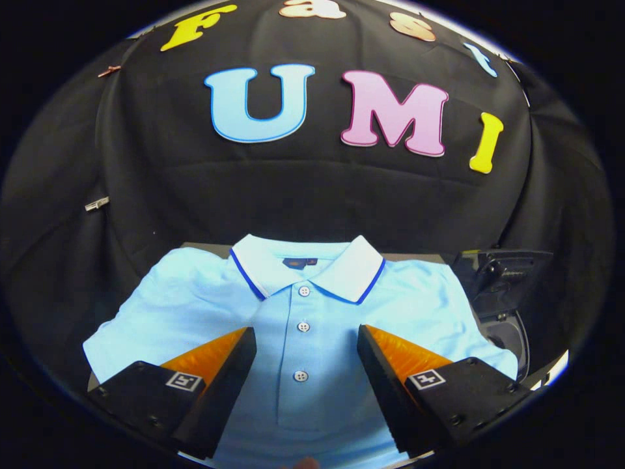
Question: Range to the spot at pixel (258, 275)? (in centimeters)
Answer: about 19.7 cm

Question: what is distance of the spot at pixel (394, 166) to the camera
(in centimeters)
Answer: about 63.4 cm

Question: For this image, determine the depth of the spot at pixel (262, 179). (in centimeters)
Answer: about 64.1 cm

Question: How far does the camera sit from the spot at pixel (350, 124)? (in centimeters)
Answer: about 56.2 cm

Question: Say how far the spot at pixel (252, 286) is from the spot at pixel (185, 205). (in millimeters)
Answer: about 649 mm

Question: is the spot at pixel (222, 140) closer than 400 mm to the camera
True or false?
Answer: false

